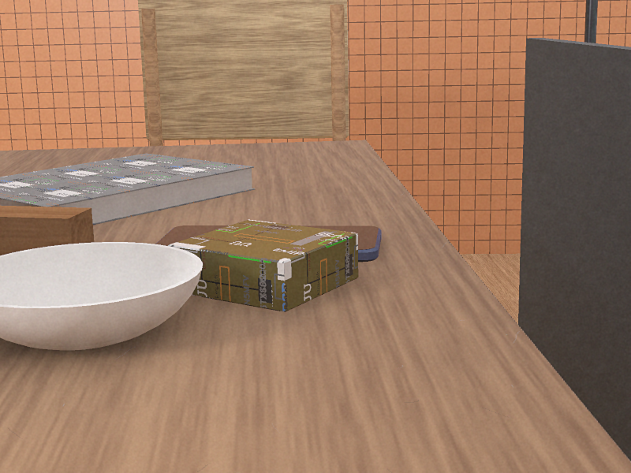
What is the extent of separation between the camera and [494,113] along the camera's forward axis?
3.142 meters

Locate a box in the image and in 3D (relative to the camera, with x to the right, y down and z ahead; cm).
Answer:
(272, 263), at (-2.3, 1.5, 52.4)

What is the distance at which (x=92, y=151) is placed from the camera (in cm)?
114.7

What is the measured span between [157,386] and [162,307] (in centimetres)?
4.7

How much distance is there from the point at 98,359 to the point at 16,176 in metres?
0.436

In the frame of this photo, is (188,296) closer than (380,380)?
No

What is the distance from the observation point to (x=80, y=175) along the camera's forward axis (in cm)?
85.2

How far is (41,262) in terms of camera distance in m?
0.541

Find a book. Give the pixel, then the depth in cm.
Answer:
[126, 185], 79.7 cm

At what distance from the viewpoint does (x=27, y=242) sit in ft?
2.064

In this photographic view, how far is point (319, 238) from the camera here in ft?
1.870

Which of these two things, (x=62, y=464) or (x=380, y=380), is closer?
(x=62, y=464)

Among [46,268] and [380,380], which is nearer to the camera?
[380,380]

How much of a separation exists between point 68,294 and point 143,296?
0.349ft

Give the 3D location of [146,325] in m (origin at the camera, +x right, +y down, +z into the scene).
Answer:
(-0.081, 0.043, 0.464)

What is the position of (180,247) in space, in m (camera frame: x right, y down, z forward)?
(-0.078, 0.006, 0.558)

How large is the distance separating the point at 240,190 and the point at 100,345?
41.8 cm

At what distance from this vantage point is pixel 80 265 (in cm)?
54.8

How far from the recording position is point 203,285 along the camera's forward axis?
55.4cm
